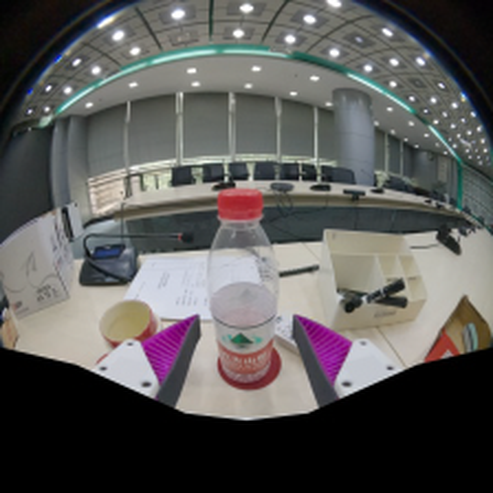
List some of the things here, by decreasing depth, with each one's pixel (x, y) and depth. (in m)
- black office chair: [309, 172], 5.149 m
- black office chair: [289, 170], 4.886 m
- black office chair: [265, 170], 4.555 m
- black office chair: [236, 170], 4.495 m
- black office chair: [214, 172], 4.225 m
- black office chair: [181, 174], 3.999 m
- black office chair: [335, 174], 2.896 m
- black office chair: [392, 183], 2.746 m
- white paper sheet: [174, 287], 0.380 m
- beige storage box: [351, 260], 0.325 m
- red round coaster: [276, 364], 0.229 m
- red paper cup: [126, 320], 0.186 m
- clear plastic water bottle: [243, 276], 0.138 m

